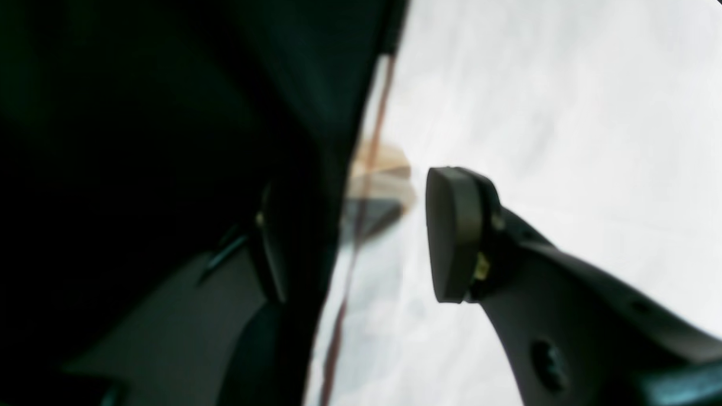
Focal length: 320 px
How far is pixel (345, 299) from where the picture was taken? Answer: Around 4.9 inches
3.5 inches: is pixel (562, 45) farther than that from the camera? Answer: Yes
Need depth of pixel (465, 226) from the camera. Answer: Around 3.1 inches
Would pixel (564, 141) be farther from the viewpoint than pixel (322, 13)? Answer: Yes
depth from camera for pixel (514, 137) Answer: Around 4.9 inches
How far away does pixel (416, 279) sit from the point where this was shot? Answer: Around 5.0 inches
